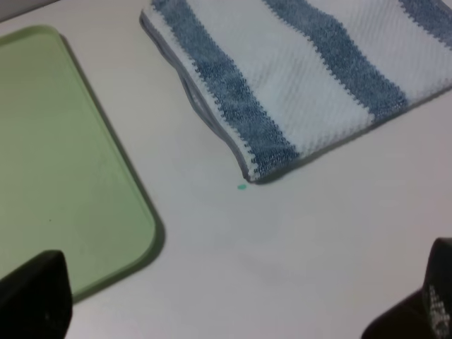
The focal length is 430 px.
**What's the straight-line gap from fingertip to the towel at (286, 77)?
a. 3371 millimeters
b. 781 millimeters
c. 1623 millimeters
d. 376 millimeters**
d.

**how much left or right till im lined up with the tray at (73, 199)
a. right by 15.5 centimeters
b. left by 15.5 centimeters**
b.

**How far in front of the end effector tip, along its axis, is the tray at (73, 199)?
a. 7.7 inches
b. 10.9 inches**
b.

